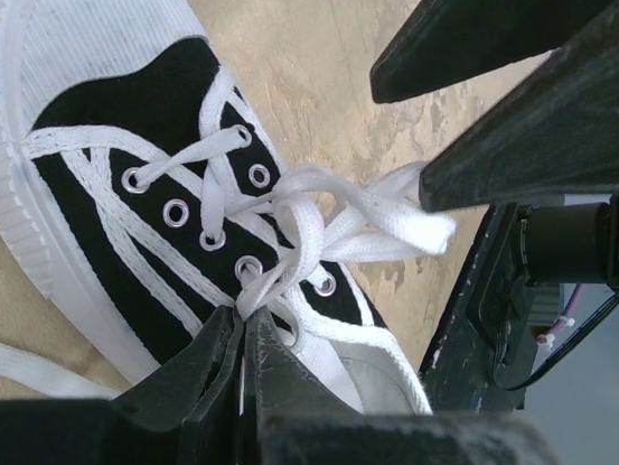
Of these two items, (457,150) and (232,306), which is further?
(232,306)

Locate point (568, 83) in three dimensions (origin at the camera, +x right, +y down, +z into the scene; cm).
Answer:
(4.6, -2.7, 9.0)

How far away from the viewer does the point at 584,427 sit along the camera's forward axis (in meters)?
0.51

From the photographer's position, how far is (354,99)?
29.0 cm

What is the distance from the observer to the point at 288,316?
14.5cm

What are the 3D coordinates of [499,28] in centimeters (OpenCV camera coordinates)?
(4.9, -5.2, 12.7)

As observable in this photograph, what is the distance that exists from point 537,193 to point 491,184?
0.01 meters

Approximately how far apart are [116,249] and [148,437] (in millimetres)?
108

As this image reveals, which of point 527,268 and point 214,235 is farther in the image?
point 527,268

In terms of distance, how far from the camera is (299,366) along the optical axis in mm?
93

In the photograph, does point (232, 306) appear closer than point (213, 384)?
No

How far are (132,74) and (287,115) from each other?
112 millimetres

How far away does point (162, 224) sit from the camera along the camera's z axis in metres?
0.14

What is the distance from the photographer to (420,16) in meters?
0.12

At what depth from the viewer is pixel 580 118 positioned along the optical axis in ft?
0.31

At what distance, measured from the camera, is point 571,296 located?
47.6 centimetres

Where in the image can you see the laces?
(315,213)

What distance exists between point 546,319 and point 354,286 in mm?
343

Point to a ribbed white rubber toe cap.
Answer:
(68, 28)
